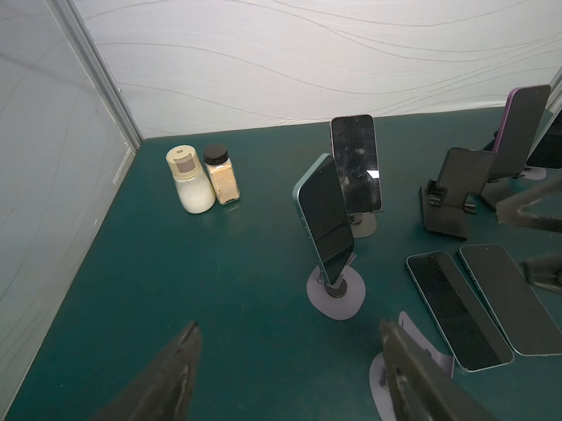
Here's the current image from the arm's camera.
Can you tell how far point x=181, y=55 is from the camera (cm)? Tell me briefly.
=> Measured from the camera, point x=181, y=55 is 53.2 cm away.
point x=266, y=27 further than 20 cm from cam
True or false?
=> True.
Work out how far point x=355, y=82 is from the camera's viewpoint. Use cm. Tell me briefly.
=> The distance between the lens and point x=355, y=82 is 60.1 cm.
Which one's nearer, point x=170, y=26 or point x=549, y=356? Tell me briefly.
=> Of point x=170, y=26 and point x=549, y=356, the one in front from the camera's view is point x=549, y=356.
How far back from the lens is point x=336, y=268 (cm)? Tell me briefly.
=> Point x=336, y=268 is at a depth of 29.4 cm.
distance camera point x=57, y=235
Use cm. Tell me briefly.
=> Point x=57, y=235 has a depth from the camera of 42.2 cm.
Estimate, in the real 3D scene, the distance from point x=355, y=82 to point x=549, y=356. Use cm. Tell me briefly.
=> The straight-line distance between point x=355, y=82 and point x=549, y=356 is 59.2 cm.
